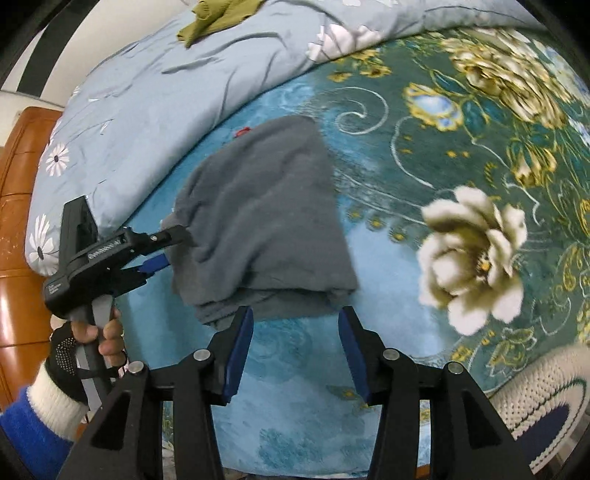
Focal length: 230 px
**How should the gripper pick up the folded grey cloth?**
Pinch it gently through all its layers at one edge and lift slowly so it stays folded.

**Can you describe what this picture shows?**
Seen from above between two black gripper jaws, a folded grey cloth lies on blue-green floral bedding while a person's hand holds another black gripper device at the left.

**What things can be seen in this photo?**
There is a folded grey cloth, floral bedding, light blue fabric with daisies, an olive-green cloth, a brown leather-like surface, black gripper jaws and a hand holding another black gripper device.

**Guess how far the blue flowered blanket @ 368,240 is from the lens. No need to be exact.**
22 centimetres.

